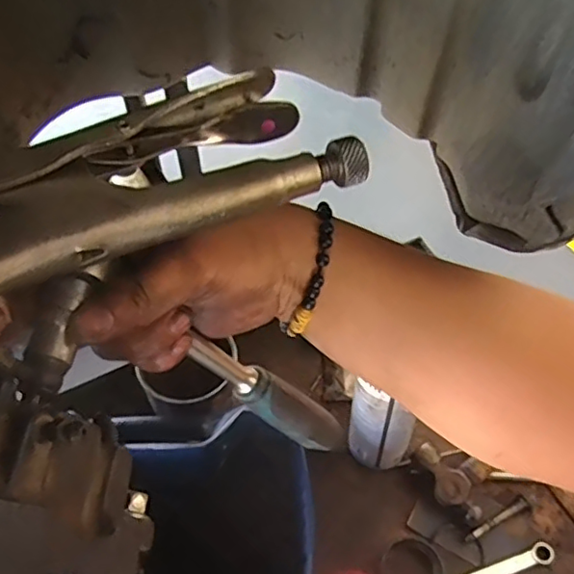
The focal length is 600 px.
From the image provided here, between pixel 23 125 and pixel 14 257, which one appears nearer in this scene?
pixel 14 257

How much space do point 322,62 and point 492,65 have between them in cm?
16.2

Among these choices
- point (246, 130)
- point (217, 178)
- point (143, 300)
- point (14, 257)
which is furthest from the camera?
point (143, 300)

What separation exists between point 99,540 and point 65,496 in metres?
0.022

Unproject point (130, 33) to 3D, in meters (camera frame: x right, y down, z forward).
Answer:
(-0.105, -0.171, 0.423)

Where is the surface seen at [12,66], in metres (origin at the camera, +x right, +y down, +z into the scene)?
(-0.162, -0.129, 0.370)

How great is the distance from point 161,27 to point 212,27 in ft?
0.119

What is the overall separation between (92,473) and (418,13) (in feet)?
1.038

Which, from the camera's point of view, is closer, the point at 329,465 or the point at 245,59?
the point at 245,59

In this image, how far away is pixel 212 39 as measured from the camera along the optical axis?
0.452 m

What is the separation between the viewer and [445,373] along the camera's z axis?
12.24 inches

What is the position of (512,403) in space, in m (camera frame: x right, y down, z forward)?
(0.120, 0.062, 0.312)

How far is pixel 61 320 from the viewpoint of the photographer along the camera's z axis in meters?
0.255

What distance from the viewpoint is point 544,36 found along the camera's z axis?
30.5 centimetres

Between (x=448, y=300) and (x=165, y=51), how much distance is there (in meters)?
0.279

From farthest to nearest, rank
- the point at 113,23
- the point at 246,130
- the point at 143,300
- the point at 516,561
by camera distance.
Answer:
the point at 516,561 → the point at 113,23 → the point at 143,300 → the point at 246,130

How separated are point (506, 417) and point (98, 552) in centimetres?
21.4

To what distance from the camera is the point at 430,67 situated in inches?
15.01

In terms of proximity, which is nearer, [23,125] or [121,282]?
[121,282]

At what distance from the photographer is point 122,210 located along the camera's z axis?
19.6cm

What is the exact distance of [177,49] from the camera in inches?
17.75

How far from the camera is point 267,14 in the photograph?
0.442 meters

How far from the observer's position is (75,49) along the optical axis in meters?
0.414
